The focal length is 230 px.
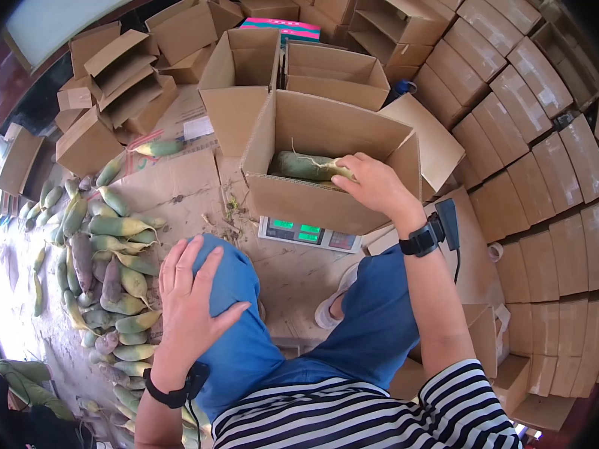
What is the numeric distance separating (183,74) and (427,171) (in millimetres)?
1071

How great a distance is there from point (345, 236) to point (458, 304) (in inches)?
19.45

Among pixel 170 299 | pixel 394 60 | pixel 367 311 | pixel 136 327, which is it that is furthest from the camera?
pixel 394 60

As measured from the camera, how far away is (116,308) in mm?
532

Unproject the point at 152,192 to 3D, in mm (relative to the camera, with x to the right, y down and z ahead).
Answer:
(-528, -117, 701)

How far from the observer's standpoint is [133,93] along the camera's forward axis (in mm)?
622

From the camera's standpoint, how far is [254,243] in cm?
73.7

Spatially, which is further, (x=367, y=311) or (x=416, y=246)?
(x=367, y=311)

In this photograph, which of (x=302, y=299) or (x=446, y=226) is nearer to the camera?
(x=446, y=226)

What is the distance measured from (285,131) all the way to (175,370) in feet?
1.885

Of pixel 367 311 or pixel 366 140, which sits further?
pixel 366 140

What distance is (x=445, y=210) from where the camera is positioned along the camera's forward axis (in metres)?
0.274

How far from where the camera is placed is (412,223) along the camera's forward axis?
0.926 feet

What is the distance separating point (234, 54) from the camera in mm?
656

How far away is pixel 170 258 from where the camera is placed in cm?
24.5

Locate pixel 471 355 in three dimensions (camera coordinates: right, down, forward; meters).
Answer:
(0.247, 0.185, 0.218)

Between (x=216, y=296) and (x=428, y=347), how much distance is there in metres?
0.295

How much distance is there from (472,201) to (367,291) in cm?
89.7

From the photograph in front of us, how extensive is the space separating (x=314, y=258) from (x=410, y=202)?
49.4cm

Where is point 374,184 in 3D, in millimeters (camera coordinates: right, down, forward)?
(106, -57, 311)

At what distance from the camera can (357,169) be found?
0.329 metres

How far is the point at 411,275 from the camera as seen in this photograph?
0.946 ft

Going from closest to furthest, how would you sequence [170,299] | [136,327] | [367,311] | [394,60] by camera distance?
[170,299], [367,311], [136,327], [394,60]
